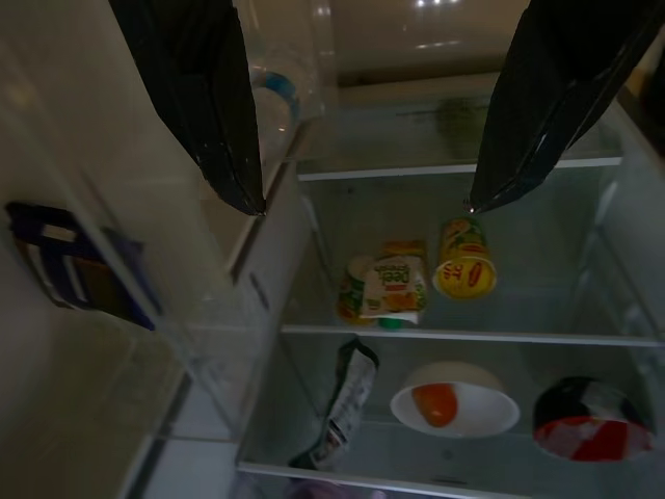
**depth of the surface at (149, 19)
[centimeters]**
~6.1 cm

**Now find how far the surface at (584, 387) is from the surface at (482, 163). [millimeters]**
~486 mm

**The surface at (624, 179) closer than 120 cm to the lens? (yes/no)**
yes

